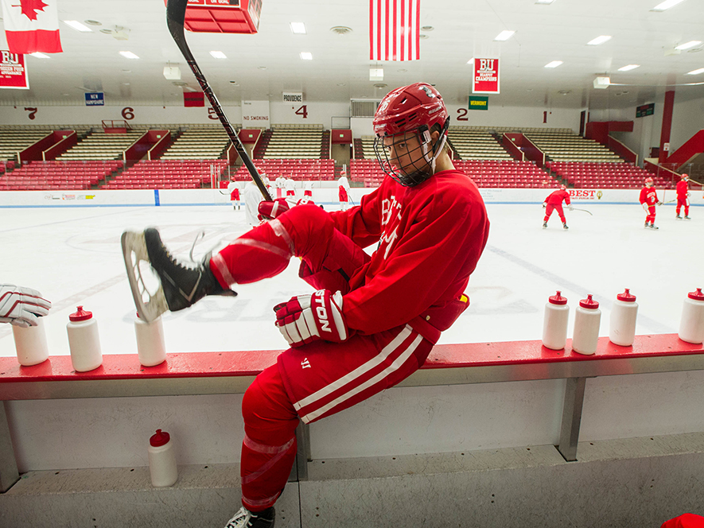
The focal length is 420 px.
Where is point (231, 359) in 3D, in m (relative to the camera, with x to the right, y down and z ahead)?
(-0.41, 0.33, 1.45)

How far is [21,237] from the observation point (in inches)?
255

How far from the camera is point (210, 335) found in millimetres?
2273

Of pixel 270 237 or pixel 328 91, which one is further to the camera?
pixel 328 91

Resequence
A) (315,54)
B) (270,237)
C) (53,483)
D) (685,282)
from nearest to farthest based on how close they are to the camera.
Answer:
(270,237), (53,483), (685,282), (315,54)

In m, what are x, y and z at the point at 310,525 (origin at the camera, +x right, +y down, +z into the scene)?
(-0.15, 0.95, 1.53)

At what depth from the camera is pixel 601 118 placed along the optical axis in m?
22.9

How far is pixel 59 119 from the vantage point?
21.4 meters

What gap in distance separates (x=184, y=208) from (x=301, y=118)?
11.2m

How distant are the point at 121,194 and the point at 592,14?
47.6 ft

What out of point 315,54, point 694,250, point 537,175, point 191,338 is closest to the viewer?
point 191,338

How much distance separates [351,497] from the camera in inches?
60.2

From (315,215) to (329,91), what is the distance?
767 inches

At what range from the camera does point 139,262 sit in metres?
1.17

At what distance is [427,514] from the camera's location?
5.16 ft

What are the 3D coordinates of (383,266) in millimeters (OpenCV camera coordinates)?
(86, 7, 1161)

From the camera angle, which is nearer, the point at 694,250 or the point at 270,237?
the point at 270,237

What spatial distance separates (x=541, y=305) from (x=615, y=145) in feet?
79.1

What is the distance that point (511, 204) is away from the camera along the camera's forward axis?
1505cm

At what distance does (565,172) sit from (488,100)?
505cm

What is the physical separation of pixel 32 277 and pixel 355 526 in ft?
12.1

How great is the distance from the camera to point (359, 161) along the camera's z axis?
64.3 ft

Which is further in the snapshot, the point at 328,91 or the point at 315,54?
the point at 328,91
